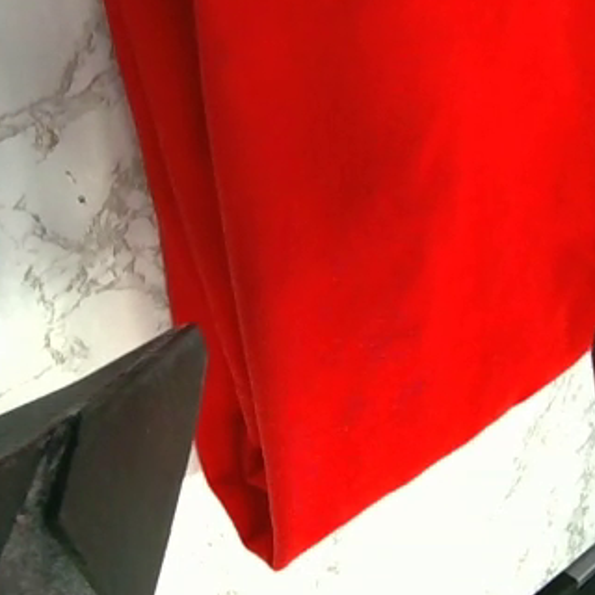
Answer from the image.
To be level with the red cloth seen at (406, 19), the gripper must still advance 6.7 centimeters.
